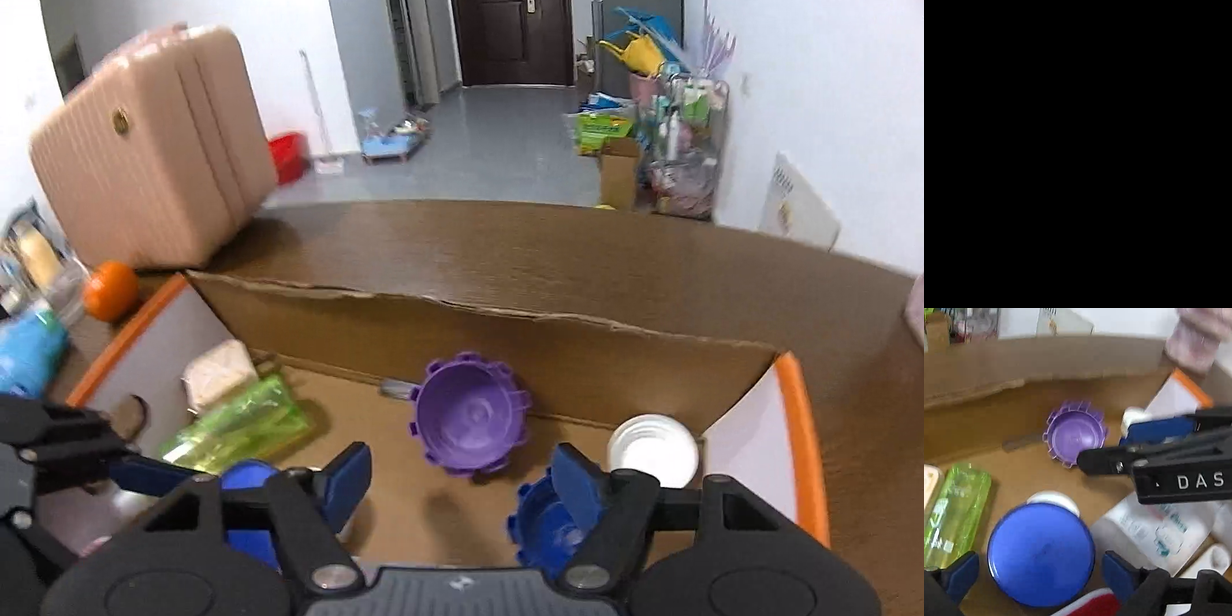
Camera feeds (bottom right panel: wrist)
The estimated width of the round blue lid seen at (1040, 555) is 6.6cm.
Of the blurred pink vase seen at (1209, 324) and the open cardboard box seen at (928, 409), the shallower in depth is the open cardboard box.
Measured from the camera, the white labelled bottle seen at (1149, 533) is 15.4cm away.
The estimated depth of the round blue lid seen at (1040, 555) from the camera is 15.5cm.
